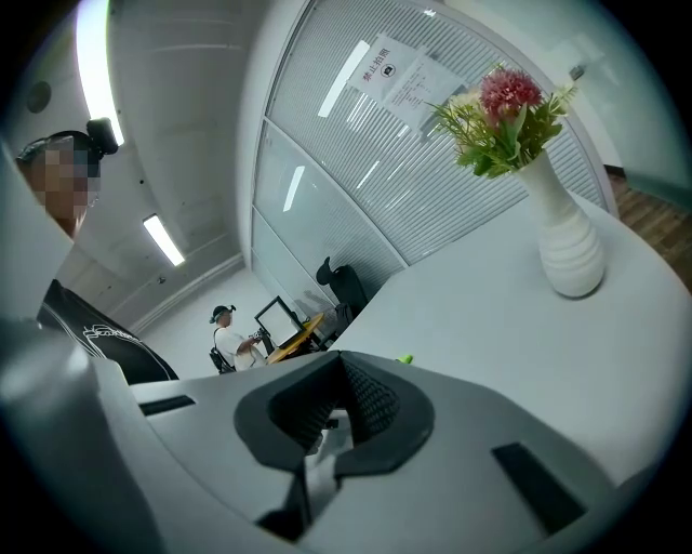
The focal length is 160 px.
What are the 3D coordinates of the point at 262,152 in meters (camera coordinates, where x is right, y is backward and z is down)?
(-0.811, -1.306, -1.203)

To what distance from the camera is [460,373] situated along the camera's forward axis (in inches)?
8.35

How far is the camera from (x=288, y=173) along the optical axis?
1.267 m

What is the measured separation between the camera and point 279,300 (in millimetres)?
1669

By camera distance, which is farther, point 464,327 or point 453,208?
point 453,208

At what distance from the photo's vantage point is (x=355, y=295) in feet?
4.123

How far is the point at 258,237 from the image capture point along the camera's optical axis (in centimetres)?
242.9

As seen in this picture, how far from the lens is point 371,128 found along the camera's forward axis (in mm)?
693

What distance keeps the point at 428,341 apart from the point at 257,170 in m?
2.089

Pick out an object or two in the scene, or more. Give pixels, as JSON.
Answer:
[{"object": "vase", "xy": [561, 238]}]

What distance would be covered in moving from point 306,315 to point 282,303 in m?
1.242

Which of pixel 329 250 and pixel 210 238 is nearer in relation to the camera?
pixel 329 250

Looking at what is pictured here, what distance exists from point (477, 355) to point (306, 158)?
1.376 metres

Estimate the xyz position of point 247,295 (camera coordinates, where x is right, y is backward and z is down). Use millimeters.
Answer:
(-2345, -3610, 554)

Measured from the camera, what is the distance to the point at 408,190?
0.780 metres

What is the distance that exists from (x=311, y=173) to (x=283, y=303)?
1283mm

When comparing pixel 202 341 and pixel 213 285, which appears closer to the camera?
pixel 202 341

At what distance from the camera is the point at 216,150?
1873 mm
